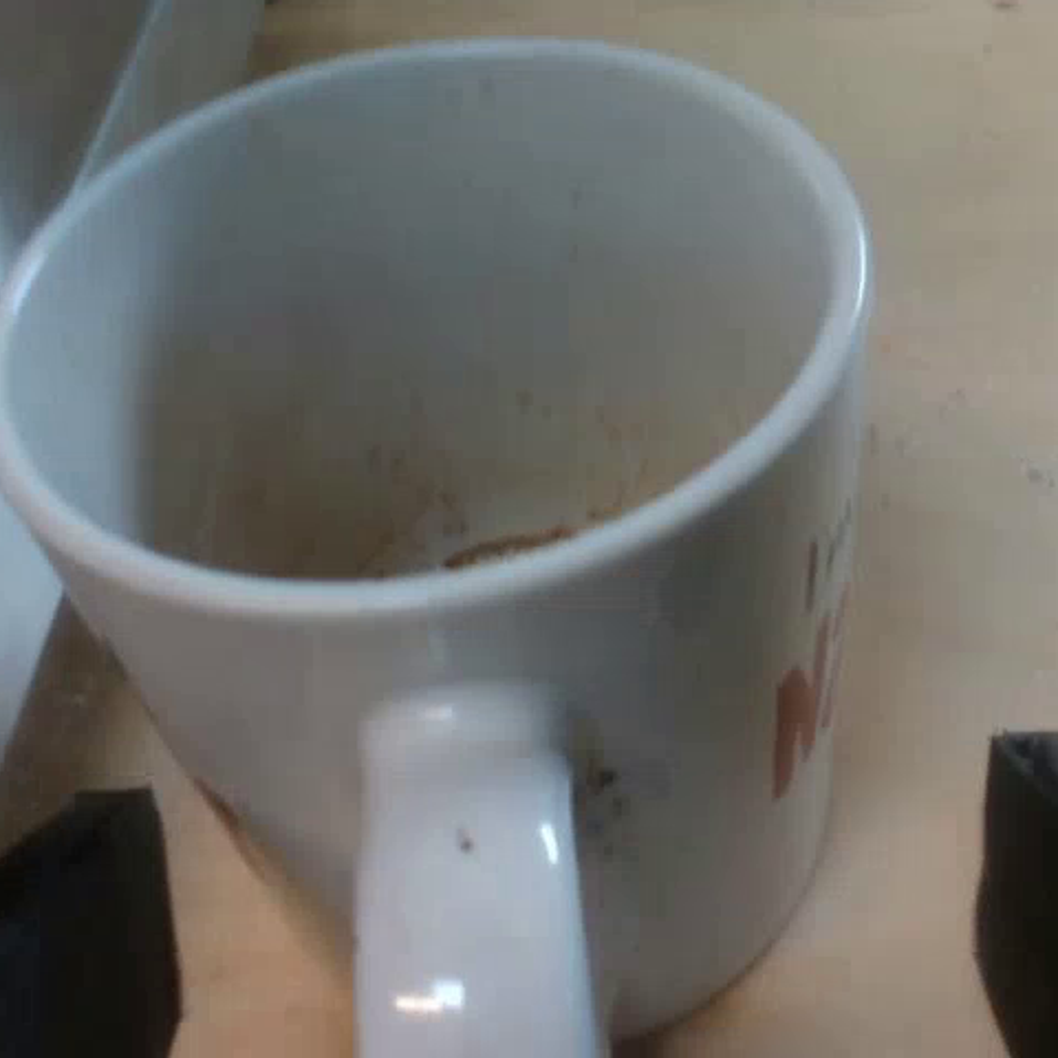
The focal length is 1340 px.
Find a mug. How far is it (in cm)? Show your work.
Pixel: (417, 402)
Edge pixels: (261, 84), (792, 907)
Size in pixels = sqrt((792 - 261)^2 + (907 - 84)^2) = 979 px
Physical size: about 11.9 cm
Distance = focal length * physical size / size in pixels = 1340 * 11.9 / 979 = 16.3 cm
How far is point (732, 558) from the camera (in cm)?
11.3
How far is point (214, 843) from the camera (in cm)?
19.6
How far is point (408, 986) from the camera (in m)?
0.096
